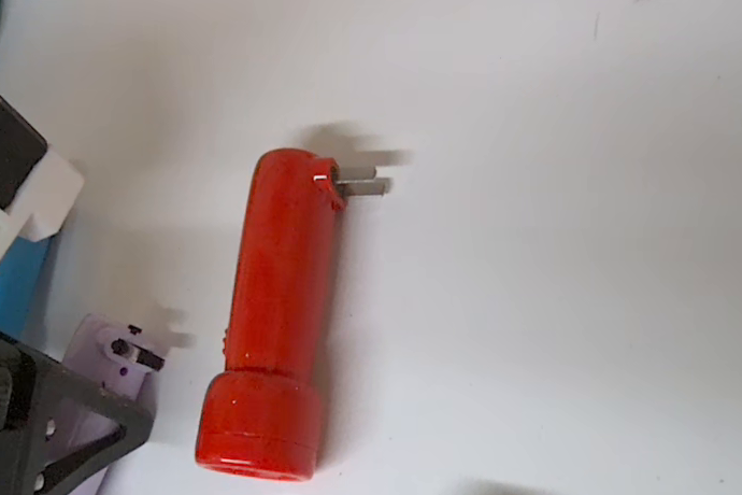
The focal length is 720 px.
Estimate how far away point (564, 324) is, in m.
0.247
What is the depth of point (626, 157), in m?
0.248
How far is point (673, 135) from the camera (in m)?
0.242
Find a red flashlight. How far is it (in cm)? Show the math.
Pixel: (261, 412)
Endpoints: (245, 475), (325, 158)
Apparent span = √((325 - 245)² + (475 - 158)²) = 327 px
Physical span ≈ 11.9 cm
Distance = focal length · physical span / apparent span = 720 · 11.9 / 327 = 26.2 cm
